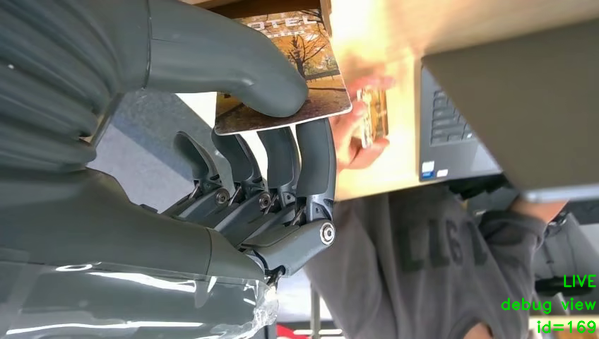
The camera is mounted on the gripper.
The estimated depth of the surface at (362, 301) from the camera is five hundred seventy millimetres.
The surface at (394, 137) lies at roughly four hundred seventy-seven millimetres from the camera.
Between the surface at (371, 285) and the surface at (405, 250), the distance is one hundred eleven millimetres.
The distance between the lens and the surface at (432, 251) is six hundred thirty-six millimetres.
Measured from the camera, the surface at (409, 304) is five hundred seventy-three millimetres away.
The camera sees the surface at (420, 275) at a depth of six hundred three millimetres.
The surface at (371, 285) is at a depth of five hundred eighty millimetres.
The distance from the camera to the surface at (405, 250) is six hundred thirty-five millimetres.
